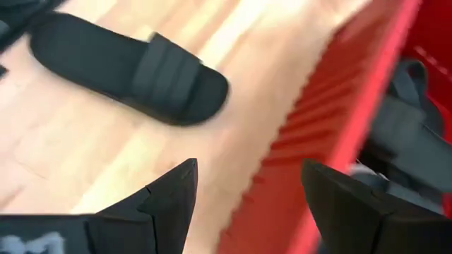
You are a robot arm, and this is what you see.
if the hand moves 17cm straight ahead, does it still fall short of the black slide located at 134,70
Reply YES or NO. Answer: YES
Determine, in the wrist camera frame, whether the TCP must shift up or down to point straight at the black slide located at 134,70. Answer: It's up.
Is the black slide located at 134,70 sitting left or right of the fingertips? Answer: Left, I think.
